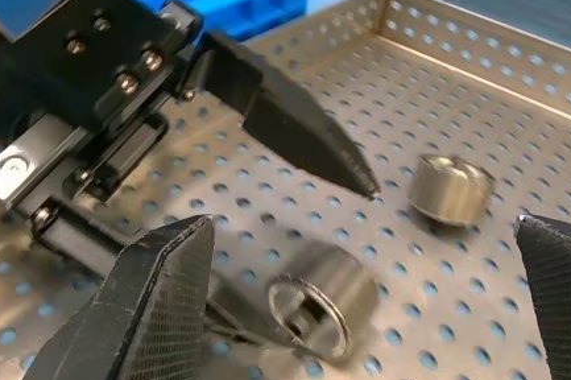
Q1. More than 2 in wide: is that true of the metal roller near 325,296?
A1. no

